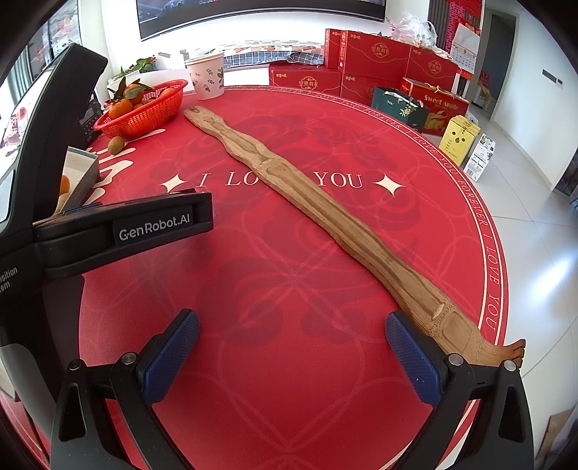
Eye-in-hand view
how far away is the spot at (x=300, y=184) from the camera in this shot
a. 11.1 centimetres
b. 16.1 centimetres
b. 16.1 centimetres
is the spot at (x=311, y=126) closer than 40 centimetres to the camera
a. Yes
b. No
a. Yes
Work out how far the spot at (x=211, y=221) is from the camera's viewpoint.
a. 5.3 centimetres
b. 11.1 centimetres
b. 11.1 centimetres
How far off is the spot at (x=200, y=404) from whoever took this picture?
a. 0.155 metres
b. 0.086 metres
b. 0.086 metres
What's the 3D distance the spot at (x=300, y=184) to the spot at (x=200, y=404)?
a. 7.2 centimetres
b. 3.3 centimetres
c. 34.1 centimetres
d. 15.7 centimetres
d. 15.7 centimetres
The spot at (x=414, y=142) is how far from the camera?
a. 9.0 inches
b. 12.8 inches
a. 9.0 inches
